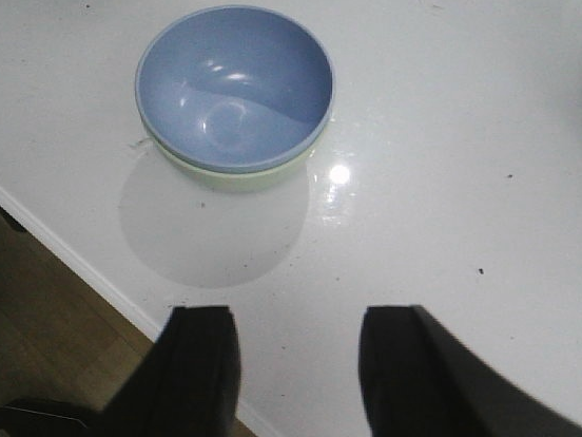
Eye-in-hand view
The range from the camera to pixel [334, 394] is 333 mm.
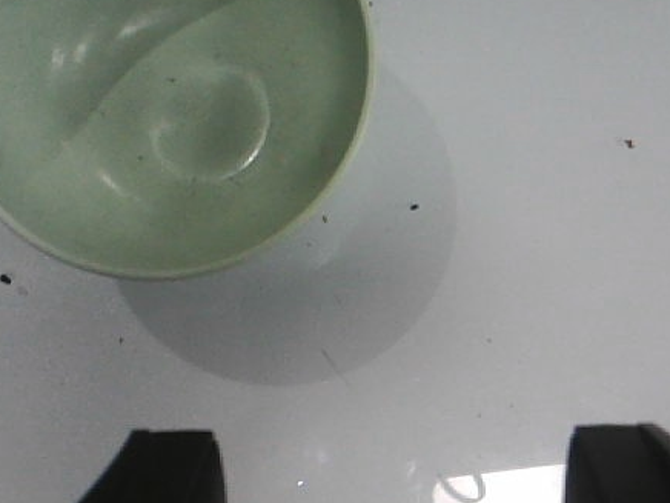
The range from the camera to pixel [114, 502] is 93 mm.
